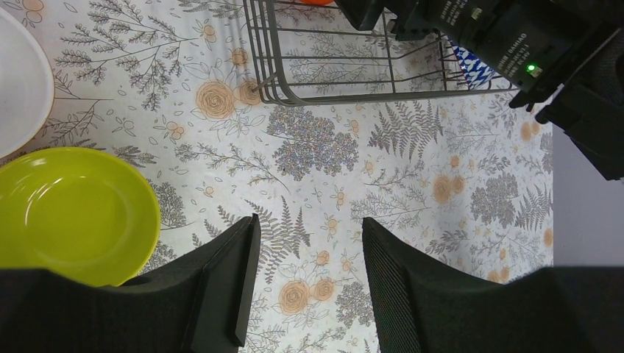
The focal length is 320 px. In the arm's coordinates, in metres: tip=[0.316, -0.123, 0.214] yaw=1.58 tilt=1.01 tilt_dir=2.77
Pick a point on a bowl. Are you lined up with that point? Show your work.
Bowl: pixel (81, 211)
Going straight down, the gripper lands at: (209, 203)
Gap right in the image ≈ -0.108 m
Gap up in the image ≈ -0.005 m
Image right, in the arm's axes = (cos(yaw), sin(yaw)) = (cos(1.58), sin(1.58)) = (-0.009, 1.000)
Image up, in the arm's axes = (-sin(yaw), cos(yaw)) = (-1.000, -0.009)
Move = gap right * image right + gap up * image up = -0.108 * (-0.009, 1.000) + (-0.005) * (-1.000, -0.009) = (0.006, -0.108) m
New position = tip + move = (0.316, -0.123) + (0.006, -0.108) = (0.322, -0.231) m
Distance to move = sqrt(0.006^2 + (-0.108)^2) = 0.108 m
Lined up (within 0.02 m)? 0.108 >= 0.02, so no
